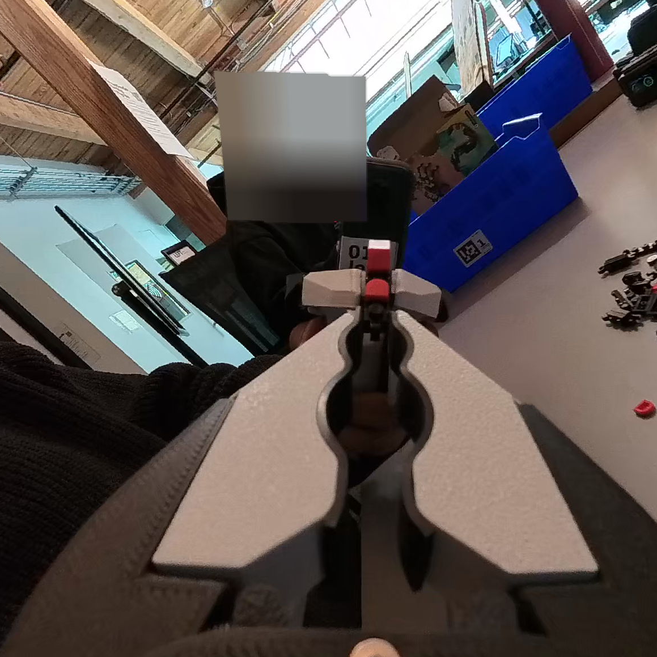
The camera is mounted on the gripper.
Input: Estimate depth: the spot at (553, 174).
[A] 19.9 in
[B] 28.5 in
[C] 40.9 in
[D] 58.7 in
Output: A
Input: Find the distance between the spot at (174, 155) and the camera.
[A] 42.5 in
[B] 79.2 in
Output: B
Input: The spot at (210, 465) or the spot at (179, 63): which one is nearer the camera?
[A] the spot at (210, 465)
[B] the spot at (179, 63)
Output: A
